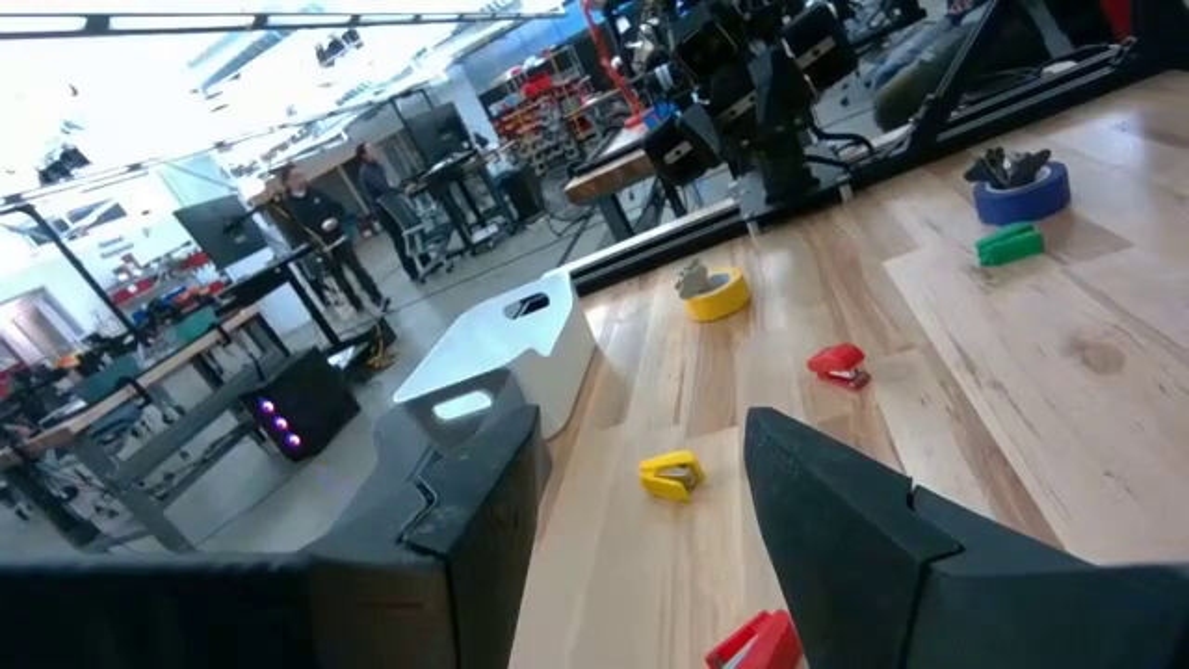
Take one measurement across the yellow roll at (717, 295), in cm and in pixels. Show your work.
True span ~ 6.2 cm
Endpoints: (686, 311), (746, 281)
Apparent span = sqrt((746 - 686)**2 + (311 - 281)**2) = 67 px
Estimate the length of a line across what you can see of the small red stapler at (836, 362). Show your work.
True span ~ 3.3 cm
Endpoints: (814, 355), (862, 370)
Apparent span = sqrt((862 - 814)**2 + (370 - 355)**2) = 50 px
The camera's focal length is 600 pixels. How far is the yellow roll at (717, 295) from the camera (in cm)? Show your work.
Distance from the camera = focal length * true span / apparent span = 600 * 6.2 / 67 = 55.5 cm
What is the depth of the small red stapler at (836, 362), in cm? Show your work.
Distance from the camera = focal length * true span / apparent span = 600 * 3.3 / 50 = 39.6 cm
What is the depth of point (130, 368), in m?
2.976
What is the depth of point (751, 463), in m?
0.105
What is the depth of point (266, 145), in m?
4.631
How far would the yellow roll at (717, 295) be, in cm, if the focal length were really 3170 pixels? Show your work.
Distance from the camera = focal length * true span / apparent span = 3170 * 6.2 / 67 = 293.3 cm
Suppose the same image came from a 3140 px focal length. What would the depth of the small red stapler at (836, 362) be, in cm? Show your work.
Distance from the camera = focal length * true span / apparent span = 3140 * 3.3 / 50 = 207.2 cm
